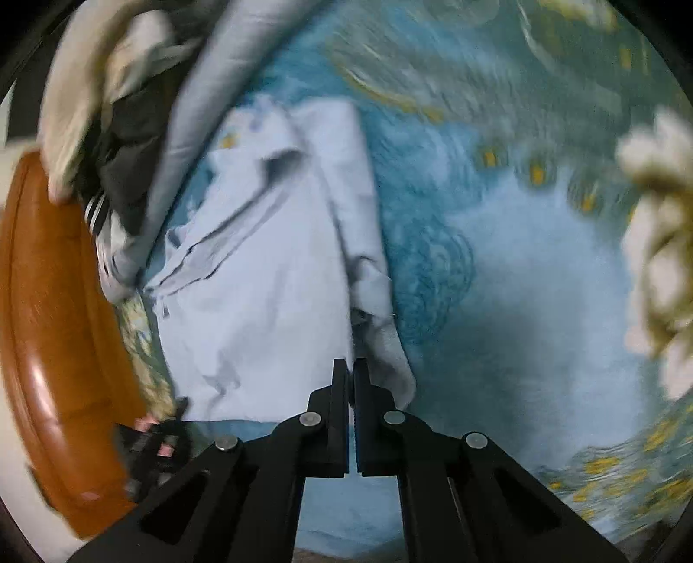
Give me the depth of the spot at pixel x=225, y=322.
It's roughly 8.5 in from the lens.

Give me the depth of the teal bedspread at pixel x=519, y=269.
It's roughly 4.1 in from the lens.

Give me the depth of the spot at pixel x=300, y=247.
It's roughly 6.4 in from the lens.

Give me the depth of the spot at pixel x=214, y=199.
It's roughly 7.8 in from the lens.

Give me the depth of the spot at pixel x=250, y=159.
It's roughly 6.6 in from the lens.

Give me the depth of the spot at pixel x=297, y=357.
It's roughly 7.0 in from the lens.

